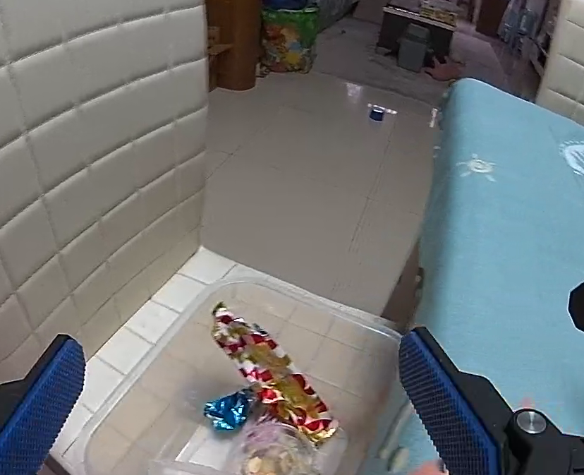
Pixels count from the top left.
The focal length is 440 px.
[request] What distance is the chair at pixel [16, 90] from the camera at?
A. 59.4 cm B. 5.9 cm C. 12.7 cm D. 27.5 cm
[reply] D. 27.5 cm
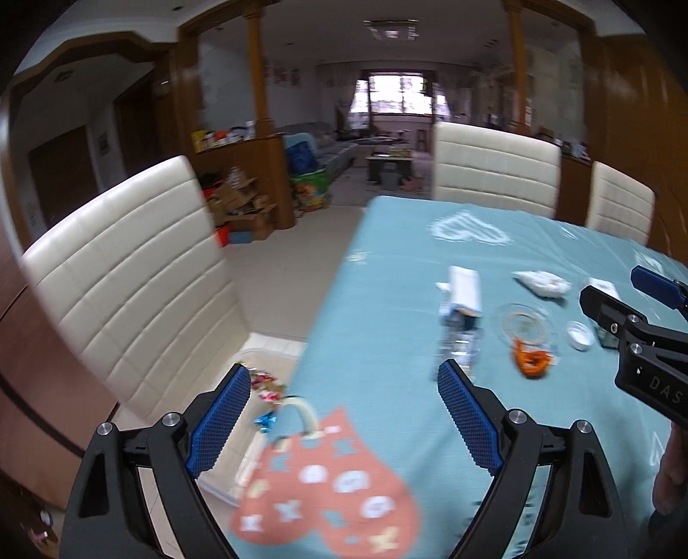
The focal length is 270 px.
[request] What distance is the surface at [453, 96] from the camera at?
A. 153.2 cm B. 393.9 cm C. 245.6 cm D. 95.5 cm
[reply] B. 393.9 cm
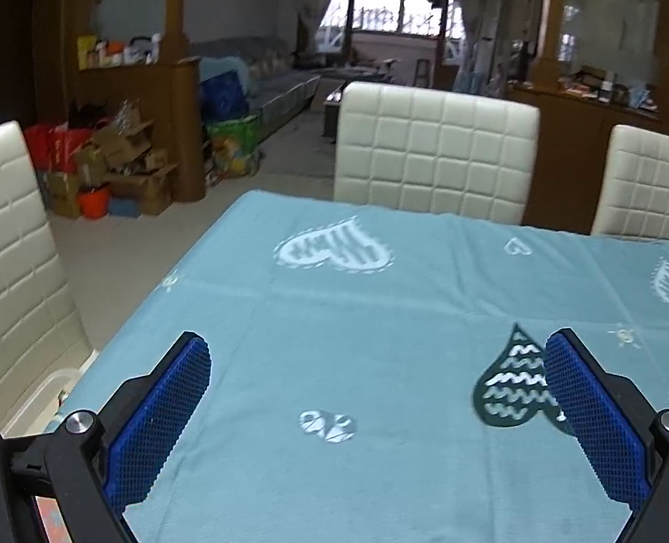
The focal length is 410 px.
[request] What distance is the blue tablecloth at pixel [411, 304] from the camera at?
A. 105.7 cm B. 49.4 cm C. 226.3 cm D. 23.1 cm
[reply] B. 49.4 cm
